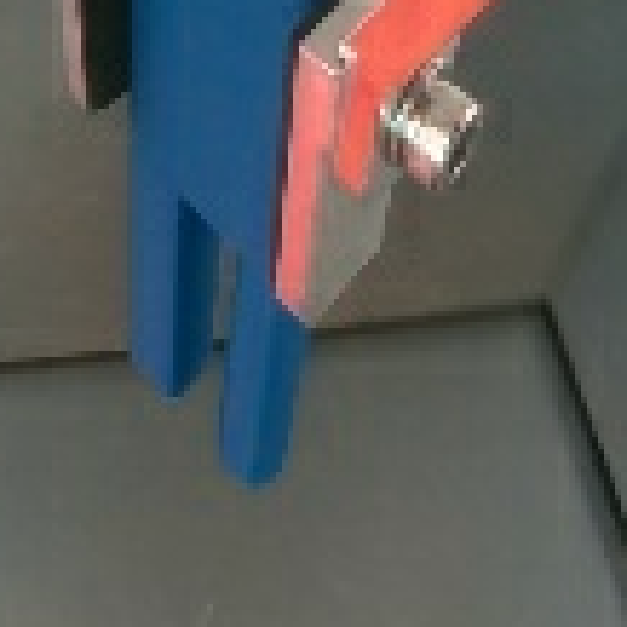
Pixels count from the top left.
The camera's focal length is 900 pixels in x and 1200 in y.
<question>Need depth of pixel x=532, y=468 from the camera. I need it in mm.</question>
<answer>399 mm or so.</answer>
<question>Tell me how far it is between pixel x=532, y=606 and pixel x=313, y=566. I need it in mm.</question>
<answer>Estimated: 87 mm.</answer>
<question>If I'm looking through this camera, how far away is pixel x=503, y=215 in mm?</question>
<answer>It's roughly 416 mm from the lens.</answer>
<question>I want to know how far pixel x=532, y=606 is from the camera. I need it in mm.</question>
<answer>It's roughly 370 mm from the lens.</answer>
